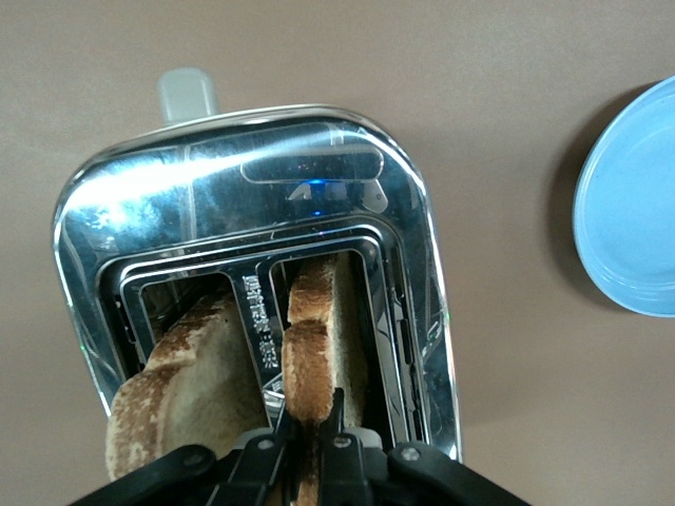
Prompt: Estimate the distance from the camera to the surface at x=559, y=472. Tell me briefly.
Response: Close to 414 millimeters.

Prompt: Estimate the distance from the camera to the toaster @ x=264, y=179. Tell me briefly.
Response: Close to 147 millimeters.

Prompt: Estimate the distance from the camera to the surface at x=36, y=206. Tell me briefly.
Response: Close to 326 millimeters.

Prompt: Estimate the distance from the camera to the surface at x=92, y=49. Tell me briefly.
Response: Close to 299 millimeters.

